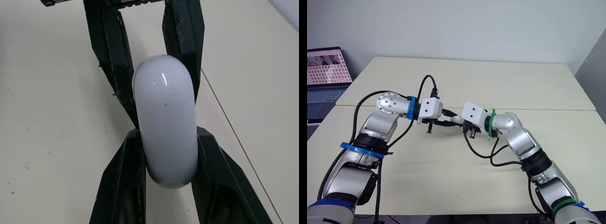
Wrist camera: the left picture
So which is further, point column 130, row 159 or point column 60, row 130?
point column 60, row 130
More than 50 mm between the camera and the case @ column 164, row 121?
yep
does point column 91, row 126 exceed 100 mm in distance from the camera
yep
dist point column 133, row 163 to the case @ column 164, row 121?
18 mm
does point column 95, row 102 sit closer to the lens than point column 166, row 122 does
nope
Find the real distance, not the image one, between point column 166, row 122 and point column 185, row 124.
7 mm
